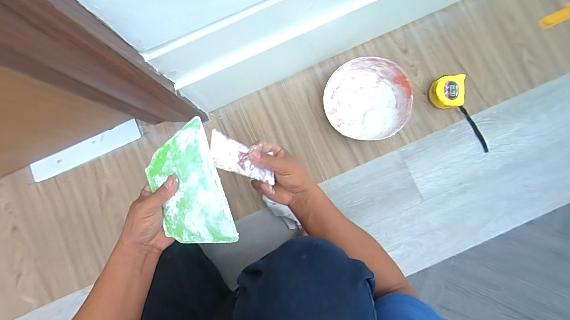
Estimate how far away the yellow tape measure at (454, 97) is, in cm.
63.7
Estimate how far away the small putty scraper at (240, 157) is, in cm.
36.1
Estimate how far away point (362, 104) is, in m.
0.600
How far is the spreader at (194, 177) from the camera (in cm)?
35.2
